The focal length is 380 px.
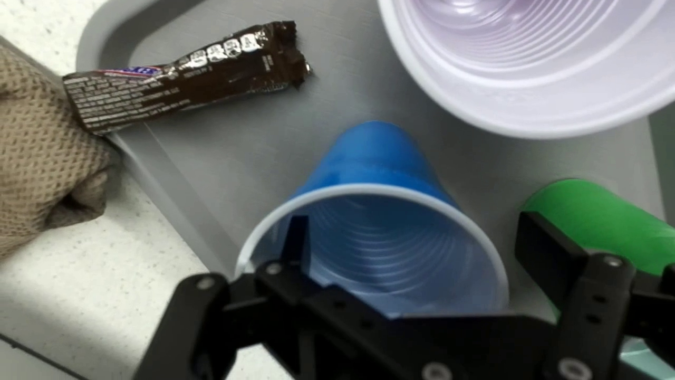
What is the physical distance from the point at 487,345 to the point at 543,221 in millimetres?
79

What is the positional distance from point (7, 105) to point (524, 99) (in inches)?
9.23

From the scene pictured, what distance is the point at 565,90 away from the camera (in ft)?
0.387

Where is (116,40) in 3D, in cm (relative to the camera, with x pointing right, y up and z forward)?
(-12.0, 7.7, 20.5)

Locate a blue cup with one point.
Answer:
[377, 153]

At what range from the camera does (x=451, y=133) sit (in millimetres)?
227

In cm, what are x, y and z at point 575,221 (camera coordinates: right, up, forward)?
(12.1, -1.8, 19.9)

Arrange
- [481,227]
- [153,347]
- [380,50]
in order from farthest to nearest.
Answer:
[481,227] → [380,50] → [153,347]

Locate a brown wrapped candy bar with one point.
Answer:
[195,73]

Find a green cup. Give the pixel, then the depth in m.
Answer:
(606, 221), 0.187 m

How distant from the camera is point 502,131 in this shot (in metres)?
0.103

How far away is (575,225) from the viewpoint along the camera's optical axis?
0.197 meters

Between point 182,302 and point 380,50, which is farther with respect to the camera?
point 380,50

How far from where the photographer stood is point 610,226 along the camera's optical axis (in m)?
0.183

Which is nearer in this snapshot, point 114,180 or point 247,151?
point 247,151

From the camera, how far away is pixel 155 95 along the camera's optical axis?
191 millimetres

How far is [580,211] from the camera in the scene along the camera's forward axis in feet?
0.666

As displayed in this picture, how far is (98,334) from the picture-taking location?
331mm

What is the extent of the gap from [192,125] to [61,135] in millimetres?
66

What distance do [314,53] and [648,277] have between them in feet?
0.573
